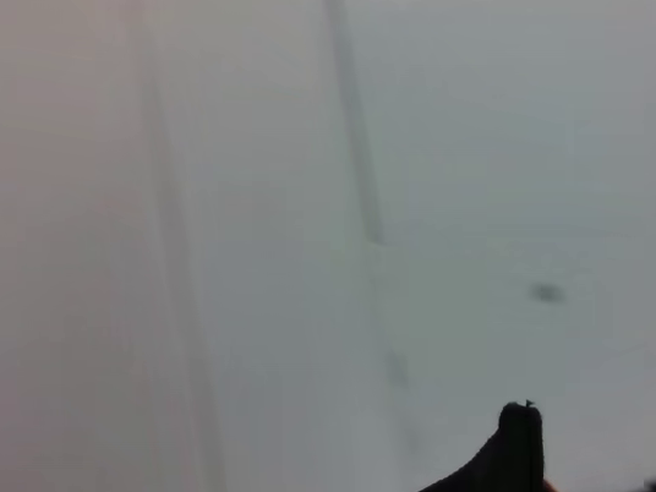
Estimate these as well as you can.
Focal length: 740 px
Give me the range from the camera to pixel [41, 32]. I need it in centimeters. 54.8 cm.
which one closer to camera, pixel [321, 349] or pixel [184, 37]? Pixel [184, 37].
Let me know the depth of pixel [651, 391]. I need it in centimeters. 89.0 cm.
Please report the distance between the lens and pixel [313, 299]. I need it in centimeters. 84.0 cm.
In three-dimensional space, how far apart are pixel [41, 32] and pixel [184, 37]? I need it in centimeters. 17.8 cm.
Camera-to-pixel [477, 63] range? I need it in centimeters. 94.6 cm.
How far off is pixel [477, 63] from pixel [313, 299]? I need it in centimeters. 37.2 cm.
